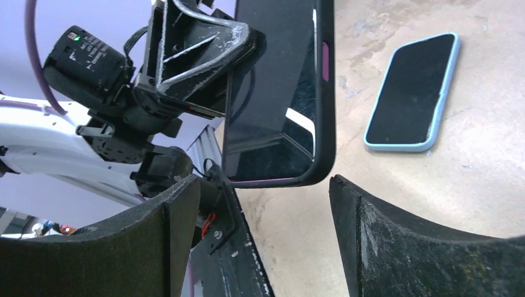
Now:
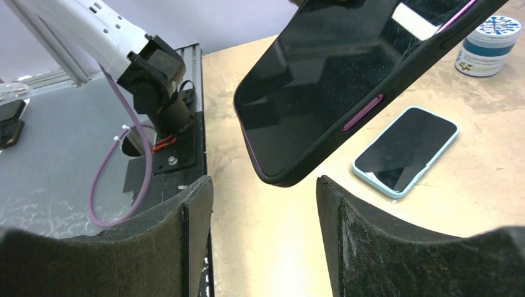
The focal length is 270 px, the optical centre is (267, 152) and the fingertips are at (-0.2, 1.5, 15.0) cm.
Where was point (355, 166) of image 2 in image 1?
[368, 142]
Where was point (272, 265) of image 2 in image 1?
[336, 291]
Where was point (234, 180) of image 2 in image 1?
[273, 222]
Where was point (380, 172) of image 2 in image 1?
[396, 132]
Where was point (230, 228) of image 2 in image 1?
[285, 271]
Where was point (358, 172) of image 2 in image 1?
[375, 146]
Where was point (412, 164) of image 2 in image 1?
[425, 102]
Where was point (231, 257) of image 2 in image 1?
out of view
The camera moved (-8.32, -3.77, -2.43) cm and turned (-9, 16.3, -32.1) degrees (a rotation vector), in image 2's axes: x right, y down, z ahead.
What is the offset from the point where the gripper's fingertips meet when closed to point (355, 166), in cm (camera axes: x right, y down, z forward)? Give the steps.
Match in image 1: (368, 142)
Lens distortion: small
Without the rotation = (368, 142) rotated by (9, -16.3, 32.1) degrees = (293, 135)
Parallax in x = 293 − 355 = -62 px
Pixels from centre = 293 − 267 = 26 px
Depth = (focal length × move right − pixels from centre × move ahead) ÷ parallax = (270 × (-8.32) − 26 × (-2.43)) ÷ (-62) = (-2246.4 − (-63.18)) ÷ (-62) = -2183.22 ÷ (-62) = 35.2 cm
Right of the camera = (x − centre x) × depth ÷ focal length = (355 − 267) × 35.2 ÷ 270 = 11.5 cm
Down from the camera = (y − centre y) × depth ÷ focal length = (166 − 152) × 35.2 ÷ 270 = 1.8 cm
From the fingertips = (right, down, depth) − fingertips = (11.5, 1.8, 35.2) − (-0.2, 1.5, 15.0) = (11.7, 0.3, 20.2) cm
Would closing now pinch that exact spot? no
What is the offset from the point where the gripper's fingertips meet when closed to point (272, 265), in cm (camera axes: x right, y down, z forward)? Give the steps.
Match in image 1: (336, 291)
Lens distortion: small
Without the rotation = (336, 291) rotated by (9, -16.3, 32.1) degrees = (192, 237)
Parallax in x = 192 − 272 = -80 px
Pixels from centre = 192 − 267 = -75 px
Depth = (focal length × move right − pixels from centre × move ahead) ÷ parallax = (270 × (-8.32) − (-75) × (-2.43)) ÷ (-80) = (-2246.4 − 182.25) ÷ (-80) = -2428.65 ÷ (-80) = 30.4 cm
Right of the camera = (x − centre x) × depth ÷ focal length = (272 − 267) × 30.4 ÷ 270 = 0.6 cm
Down from the camera = (y − centre y) × depth ÷ focal length = (265 − 152) × 30.4 ÷ 270 = 12.7 cm
From the fingertips = (right, down, depth) − fingertips = (0.6, 12.7, 30.4) − (-0.2, 1.5, 15.0) = (0.8, 11.2, 15.4) cm
Would closing now pinch that exact spot? no
